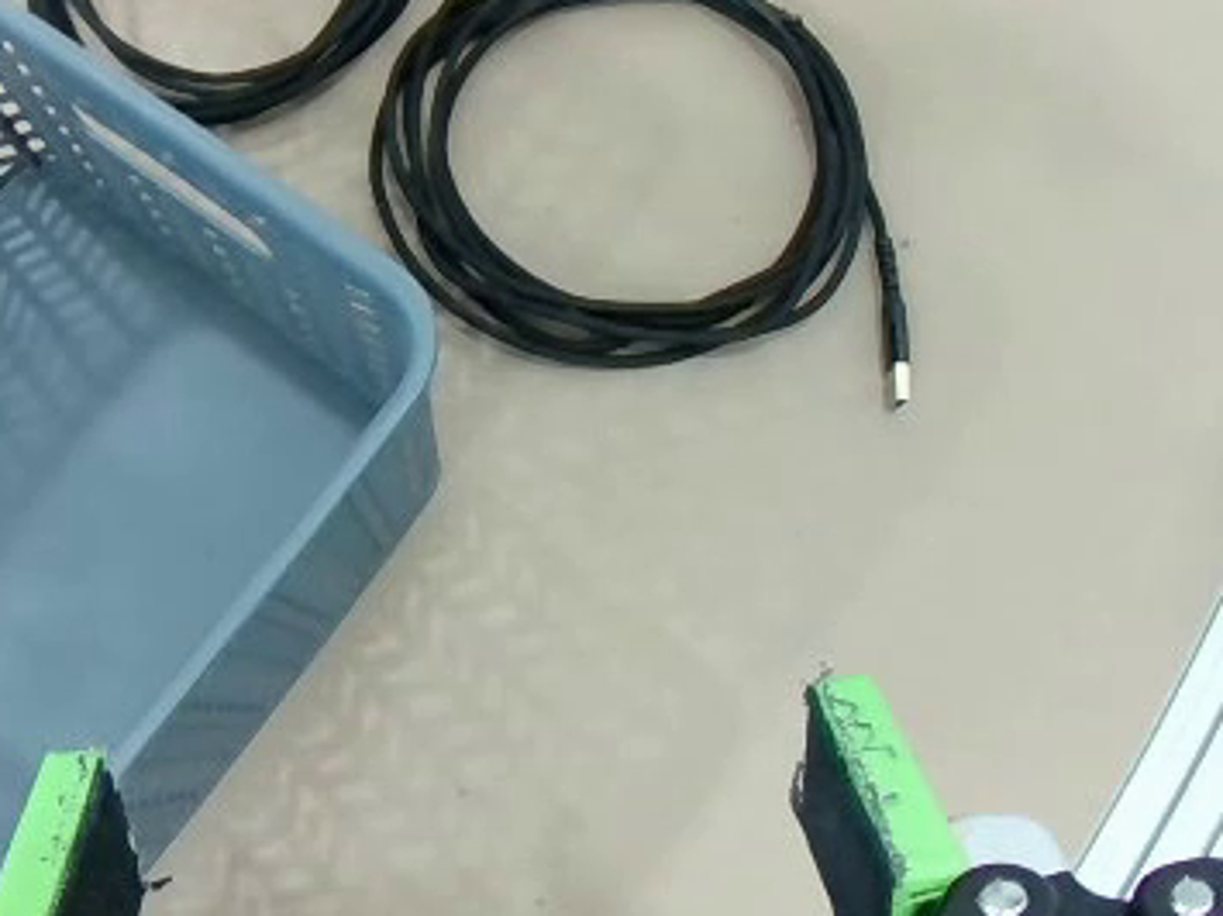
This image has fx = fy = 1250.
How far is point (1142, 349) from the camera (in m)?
0.39
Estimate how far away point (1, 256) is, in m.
0.44
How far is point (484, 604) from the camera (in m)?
0.39
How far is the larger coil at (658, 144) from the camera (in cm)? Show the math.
Actual size ≈ 17.0 cm
Endpoints: (380, 109), (865, 171)
Size in the image = √((865 - 380)² + (171 - 109)²) = 489 px
Depth = focal length × actual size / size in the image = 1250 × 17.0 / 489 = 43.5 cm
